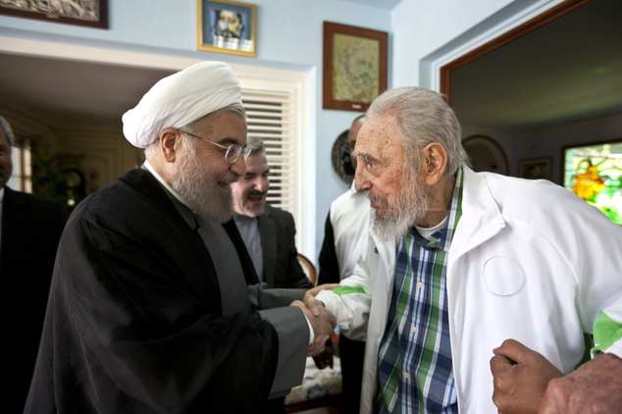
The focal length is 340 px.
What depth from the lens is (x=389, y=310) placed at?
138 cm

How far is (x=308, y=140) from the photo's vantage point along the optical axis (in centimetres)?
322

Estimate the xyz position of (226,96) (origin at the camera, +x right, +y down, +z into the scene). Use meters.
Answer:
(-0.33, -0.42, 1.31)

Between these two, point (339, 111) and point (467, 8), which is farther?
point (339, 111)

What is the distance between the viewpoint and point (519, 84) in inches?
88.7

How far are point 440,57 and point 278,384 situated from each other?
9.13 feet

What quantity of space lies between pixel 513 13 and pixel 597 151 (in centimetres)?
103

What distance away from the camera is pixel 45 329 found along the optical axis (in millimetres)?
1085

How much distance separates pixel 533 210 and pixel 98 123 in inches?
355

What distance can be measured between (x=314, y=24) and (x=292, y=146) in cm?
109

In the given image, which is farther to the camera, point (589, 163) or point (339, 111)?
point (339, 111)

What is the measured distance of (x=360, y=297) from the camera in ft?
5.06

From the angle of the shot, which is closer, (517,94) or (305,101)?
(517,94)

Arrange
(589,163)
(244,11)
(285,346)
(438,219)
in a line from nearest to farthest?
(285,346)
(438,219)
(589,163)
(244,11)

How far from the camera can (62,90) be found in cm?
551

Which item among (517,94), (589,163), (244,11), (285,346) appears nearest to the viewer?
(285,346)

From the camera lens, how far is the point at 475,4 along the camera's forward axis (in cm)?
228

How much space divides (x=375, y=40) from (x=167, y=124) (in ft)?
8.33

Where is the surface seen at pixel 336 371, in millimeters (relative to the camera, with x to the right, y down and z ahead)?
(160, 1051, 2178)

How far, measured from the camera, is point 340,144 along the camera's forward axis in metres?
3.16

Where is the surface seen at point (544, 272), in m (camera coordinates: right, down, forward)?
(0.69, 0.19, 1.00)

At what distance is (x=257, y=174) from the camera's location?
2234mm

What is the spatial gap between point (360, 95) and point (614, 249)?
100 inches
